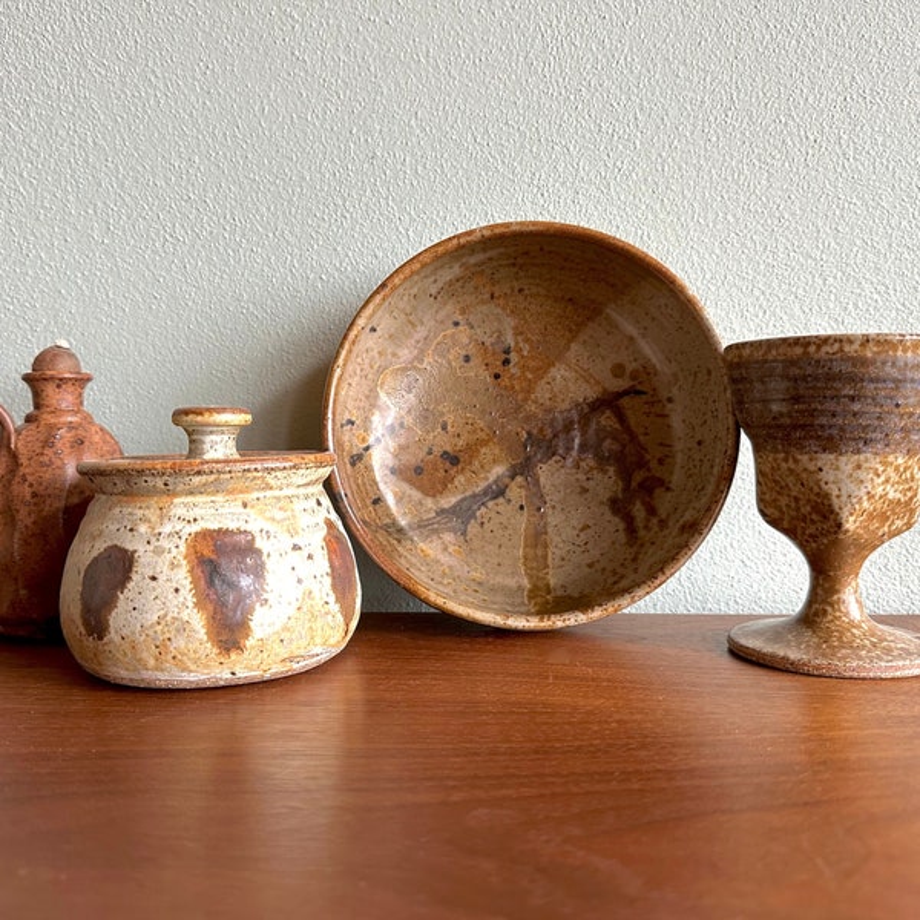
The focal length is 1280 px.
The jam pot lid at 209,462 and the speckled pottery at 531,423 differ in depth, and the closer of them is the jam pot lid.
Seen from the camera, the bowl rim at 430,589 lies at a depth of 52.3 centimeters.
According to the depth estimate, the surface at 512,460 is 55.7 centimeters from the camera.
